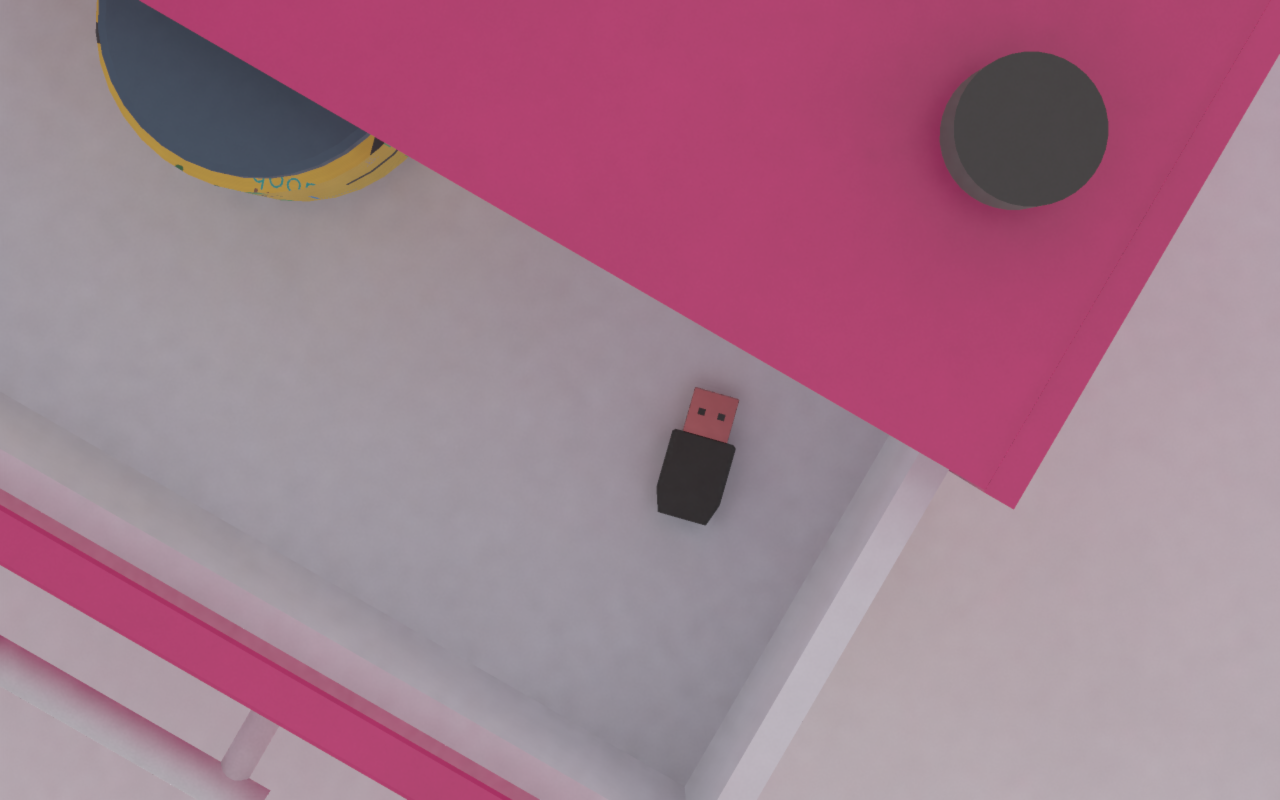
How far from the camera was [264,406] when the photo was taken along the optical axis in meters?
0.968

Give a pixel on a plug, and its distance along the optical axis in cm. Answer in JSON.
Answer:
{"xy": [698, 459], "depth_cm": 96.1}

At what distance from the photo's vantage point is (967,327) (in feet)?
2.723

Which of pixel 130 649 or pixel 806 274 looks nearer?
pixel 806 274

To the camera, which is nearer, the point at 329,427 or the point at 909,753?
the point at 329,427

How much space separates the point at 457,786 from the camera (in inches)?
33.19

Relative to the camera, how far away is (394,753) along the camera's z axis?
84.3cm

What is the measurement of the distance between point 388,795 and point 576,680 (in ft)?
1.475

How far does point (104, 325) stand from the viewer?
968mm

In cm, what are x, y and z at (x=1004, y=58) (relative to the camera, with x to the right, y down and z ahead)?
(7.8, -7.3, 79.1)

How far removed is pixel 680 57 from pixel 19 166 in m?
0.220

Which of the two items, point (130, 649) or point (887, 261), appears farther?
point (130, 649)

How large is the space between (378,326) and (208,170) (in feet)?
0.367

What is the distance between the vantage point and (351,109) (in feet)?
2.718

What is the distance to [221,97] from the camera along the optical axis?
84.9 centimetres

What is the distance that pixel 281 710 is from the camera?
2.764 feet

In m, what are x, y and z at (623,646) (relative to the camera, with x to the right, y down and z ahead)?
(-0.004, 0.065, 0.970)

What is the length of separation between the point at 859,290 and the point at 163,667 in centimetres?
63.2
